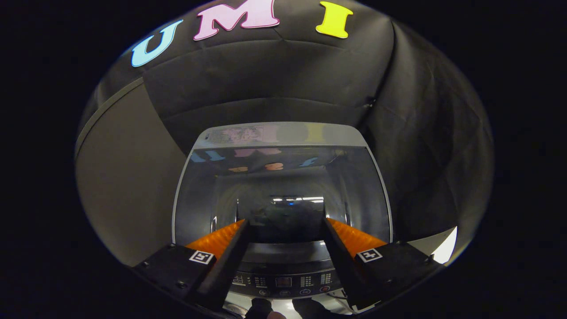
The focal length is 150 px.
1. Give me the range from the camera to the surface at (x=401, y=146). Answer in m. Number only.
0.574
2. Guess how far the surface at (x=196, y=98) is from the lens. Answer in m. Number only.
0.416
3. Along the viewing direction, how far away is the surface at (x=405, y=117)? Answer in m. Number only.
0.492
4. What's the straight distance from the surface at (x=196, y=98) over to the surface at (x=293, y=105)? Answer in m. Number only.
0.388
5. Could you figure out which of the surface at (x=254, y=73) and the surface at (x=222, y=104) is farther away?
surface at (x=222, y=104)
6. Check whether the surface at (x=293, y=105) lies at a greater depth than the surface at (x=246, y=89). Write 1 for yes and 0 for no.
1
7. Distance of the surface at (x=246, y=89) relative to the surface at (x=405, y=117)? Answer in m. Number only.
0.721
